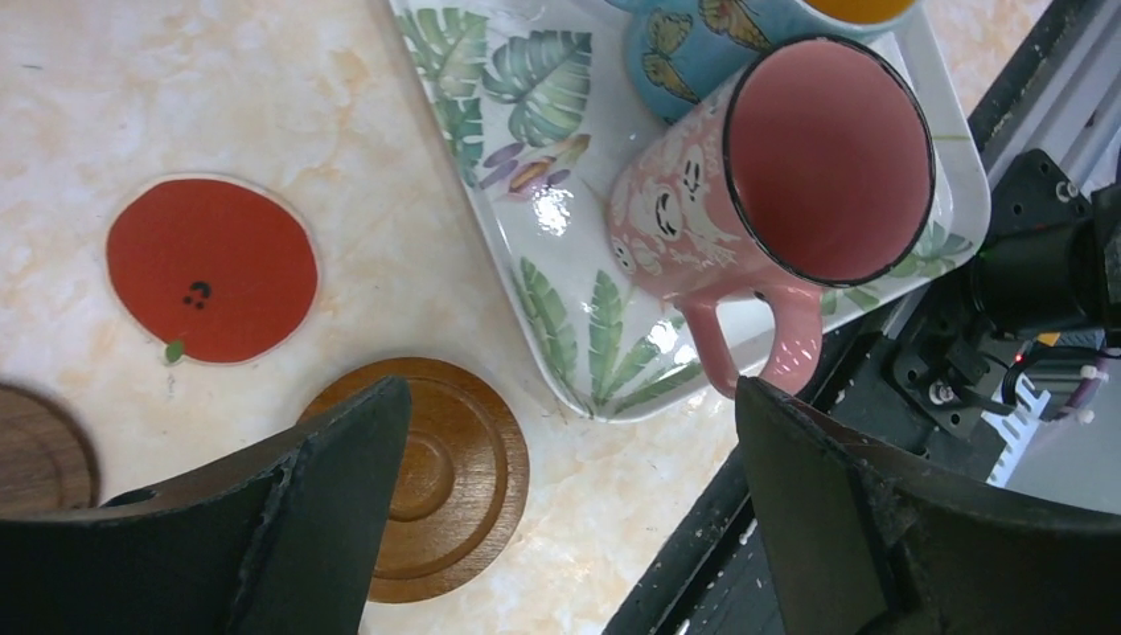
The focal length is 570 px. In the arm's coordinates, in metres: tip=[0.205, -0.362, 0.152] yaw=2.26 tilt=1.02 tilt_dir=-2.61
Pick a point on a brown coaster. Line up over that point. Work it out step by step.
Brown coaster: pixel (456, 506)
Where the gripper would land: (499, 391)
Error right in the image ≈ -0.018 m
Error up in the image ≈ -0.052 m
Image right, in the arm's axes = (cos(yaw), sin(yaw)) = (cos(2.26), sin(2.26)) = (-0.636, 0.772)
Image up, in the arm's axes = (-sin(yaw), cos(yaw)) = (-0.772, -0.636)
Move = error right × image right + error up × image up = -0.018 × (-0.636, 0.772) + (-0.052) × (-0.772, -0.636) = (0.052, 0.019) m
Target = tip + move = (0.205, -0.362) + (0.052, 0.019) = (0.257, -0.343) m
Length of the move = √(0.052² + 0.019²) = 0.055 m
Lined up already (within 0.02 m)? 0.055 ≥ 0.02, so no
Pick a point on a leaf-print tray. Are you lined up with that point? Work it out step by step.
Leaf-print tray: pixel (546, 122)
Where the gripper would land: (499, 391)
Error right in the image ≈ 0.020 m
Error up in the image ≈ 0.135 m
Image right, in the arm's axes = (cos(yaw), sin(yaw)) = (cos(2.26), sin(2.26)) = (-0.636, 0.772)
Image up, in the arm's axes = (-sin(yaw), cos(yaw)) = (-0.772, -0.636)
Move = error right × image right + error up × image up = 0.020 × (-0.636, 0.772) + 0.135 × (-0.772, -0.636) = (-0.117, -0.070) m
Target = tip + move = (0.205, -0.362) + (-0.117, -0.070) = (0.088, -0.432) m
Length of the move = √((-0.117)² + (-0.070)²) = 0.136 m
Lined up (within 0.02 m)? 0.136 ≥ 0.02, so no
